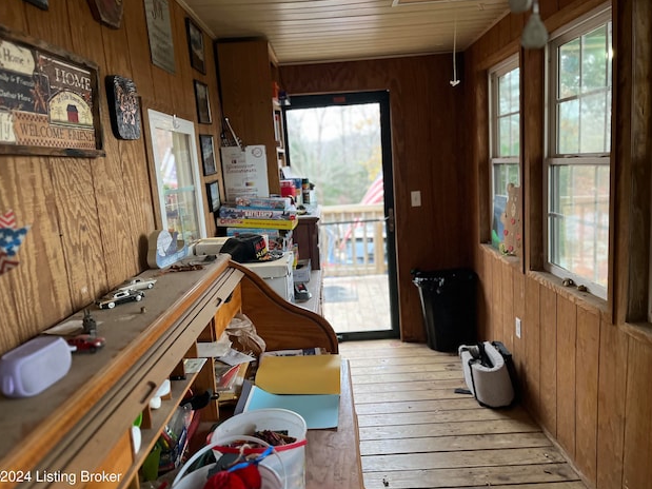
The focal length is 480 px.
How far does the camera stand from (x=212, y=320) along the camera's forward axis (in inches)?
57.6

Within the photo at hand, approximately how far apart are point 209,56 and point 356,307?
8.55 ft

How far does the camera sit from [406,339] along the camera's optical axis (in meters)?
4.10

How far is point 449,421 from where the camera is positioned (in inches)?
110

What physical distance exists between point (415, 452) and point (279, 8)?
2.37 m

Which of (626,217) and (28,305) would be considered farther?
(626,217)

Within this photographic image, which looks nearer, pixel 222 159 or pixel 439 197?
pixel 222 159

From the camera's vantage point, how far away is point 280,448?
1.08 m

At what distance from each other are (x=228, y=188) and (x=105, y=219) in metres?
1.58

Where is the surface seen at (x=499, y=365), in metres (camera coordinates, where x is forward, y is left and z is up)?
(2.88, -1.04, -0.72)

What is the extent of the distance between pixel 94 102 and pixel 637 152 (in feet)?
5.77

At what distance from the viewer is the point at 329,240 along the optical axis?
180 inches

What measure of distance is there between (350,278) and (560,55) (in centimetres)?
287

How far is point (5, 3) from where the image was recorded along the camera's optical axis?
95cm

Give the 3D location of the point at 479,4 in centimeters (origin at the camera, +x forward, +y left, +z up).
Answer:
(256, -82, 127)

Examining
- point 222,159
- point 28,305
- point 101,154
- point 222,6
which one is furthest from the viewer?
point 222,159

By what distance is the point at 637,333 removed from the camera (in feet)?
5.56

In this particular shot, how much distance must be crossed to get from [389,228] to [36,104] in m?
3.23

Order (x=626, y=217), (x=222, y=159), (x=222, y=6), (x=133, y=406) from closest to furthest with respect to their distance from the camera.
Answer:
1. (x=133, y=406)
2. (x=626, y=217)
3. (x=222, y=6)
4. (x=222, y=159)

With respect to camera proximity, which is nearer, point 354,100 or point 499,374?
point 499,374

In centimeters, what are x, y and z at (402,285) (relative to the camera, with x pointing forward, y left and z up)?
(402, -64, -34)

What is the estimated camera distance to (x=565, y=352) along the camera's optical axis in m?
2.31

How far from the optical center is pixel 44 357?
0.70m
